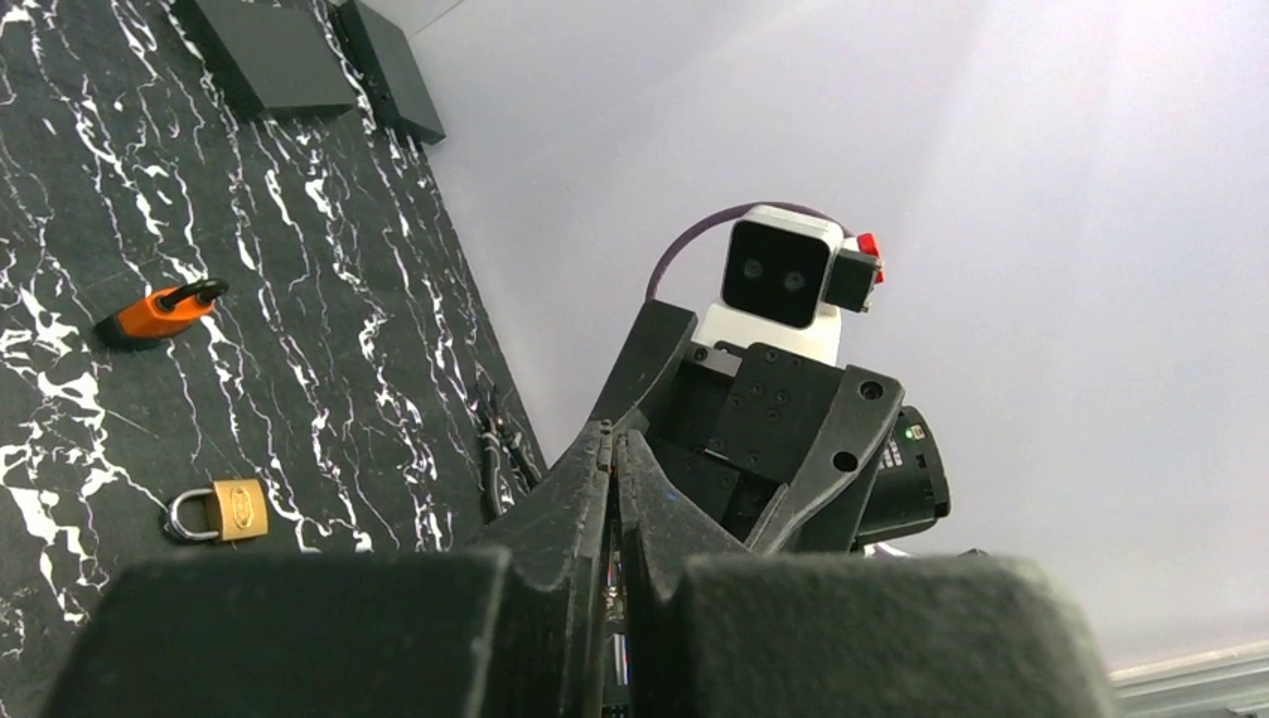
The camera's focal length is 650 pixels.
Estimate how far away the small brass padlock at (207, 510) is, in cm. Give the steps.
Real size ≈ 5.5 cm
Opposite edges: (168, 510), (267, 510)
Apparent size = 267 - 168 = 99 px
Depth = focal length · real size / apparent size = 650 · 5.5 / 99 = 36.1 cm
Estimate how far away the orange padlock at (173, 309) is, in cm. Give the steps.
Real size ≈ 7.7 cm
Opposite edges: (107, 344), (226, 282)
Apparent size = √((226 - 107)² + (344 - 282)²) = 134 px
Depth = focal length · real size / apparent size = 650 · 7.7 / 134 = 37.4 cm
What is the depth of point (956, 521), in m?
0.707
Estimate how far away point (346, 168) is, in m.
0.660
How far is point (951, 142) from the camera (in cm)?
68.0
